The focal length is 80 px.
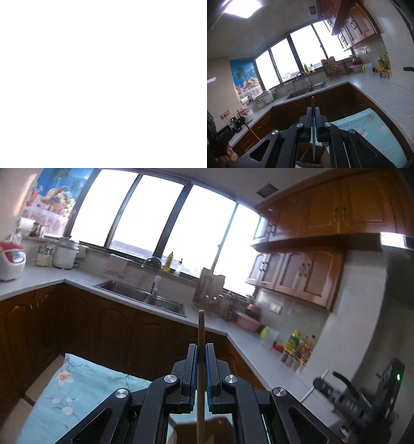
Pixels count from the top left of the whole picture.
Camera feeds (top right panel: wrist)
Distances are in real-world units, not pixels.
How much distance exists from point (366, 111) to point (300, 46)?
1.84 metres

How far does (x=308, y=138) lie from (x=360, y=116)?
498mm

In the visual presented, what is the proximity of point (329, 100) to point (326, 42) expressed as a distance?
1316 millimetres

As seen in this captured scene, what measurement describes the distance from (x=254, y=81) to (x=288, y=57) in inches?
46.76

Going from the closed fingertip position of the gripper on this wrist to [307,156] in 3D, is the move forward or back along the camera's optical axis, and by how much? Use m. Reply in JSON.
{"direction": "forward", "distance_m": 0.077}

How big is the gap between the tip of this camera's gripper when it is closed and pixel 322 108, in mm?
1158

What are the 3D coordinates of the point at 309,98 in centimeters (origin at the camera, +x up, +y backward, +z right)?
(-15.6, -122.6, -4.1)

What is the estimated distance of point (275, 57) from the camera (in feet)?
6.12

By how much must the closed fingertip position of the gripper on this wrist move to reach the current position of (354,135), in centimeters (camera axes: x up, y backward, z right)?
(-0.5, 7.4, 3.7)

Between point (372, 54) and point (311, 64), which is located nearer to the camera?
point (372, 54)

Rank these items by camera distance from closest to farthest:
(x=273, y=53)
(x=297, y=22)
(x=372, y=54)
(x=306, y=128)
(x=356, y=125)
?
1. (x=306, y=128)
2. (x=356, y=125)
3. (x=372, y=54)
4. (x=297, y=22)
5. (x=273, y=53)

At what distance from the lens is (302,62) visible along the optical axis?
179.9cm

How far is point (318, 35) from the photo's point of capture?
1574 millimetres

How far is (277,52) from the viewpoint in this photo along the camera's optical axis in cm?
182.6

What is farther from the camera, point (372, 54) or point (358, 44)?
point (358, 44)

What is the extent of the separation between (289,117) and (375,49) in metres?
1.82

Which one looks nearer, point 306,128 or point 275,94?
point 306,128

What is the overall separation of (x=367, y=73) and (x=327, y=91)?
0.64 m

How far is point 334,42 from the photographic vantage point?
156.2cm

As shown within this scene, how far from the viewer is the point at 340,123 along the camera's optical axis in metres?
0.45

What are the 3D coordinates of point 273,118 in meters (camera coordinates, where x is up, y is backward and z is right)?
(-0.552, -1.293, -0.733)

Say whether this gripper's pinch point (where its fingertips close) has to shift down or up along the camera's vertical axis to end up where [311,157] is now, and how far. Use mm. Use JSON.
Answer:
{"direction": "down", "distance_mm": 216}

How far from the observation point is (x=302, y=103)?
126.4cm

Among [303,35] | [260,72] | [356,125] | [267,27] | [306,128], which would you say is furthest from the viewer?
[260,72]

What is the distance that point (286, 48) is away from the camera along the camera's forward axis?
69.55 inches

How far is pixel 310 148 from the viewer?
0.740ft

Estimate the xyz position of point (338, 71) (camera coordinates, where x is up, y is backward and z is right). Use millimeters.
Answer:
(328, -1395, 496)
